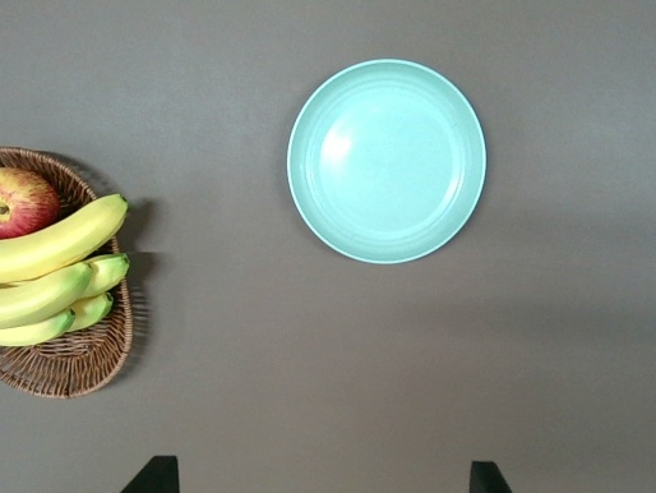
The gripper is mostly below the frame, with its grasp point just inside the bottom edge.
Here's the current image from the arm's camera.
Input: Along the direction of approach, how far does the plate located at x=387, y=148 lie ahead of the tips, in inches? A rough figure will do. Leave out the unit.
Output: 14
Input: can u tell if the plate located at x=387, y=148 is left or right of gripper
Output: right
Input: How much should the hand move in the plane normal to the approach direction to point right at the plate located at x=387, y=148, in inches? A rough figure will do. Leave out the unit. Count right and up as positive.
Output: (2, 7)
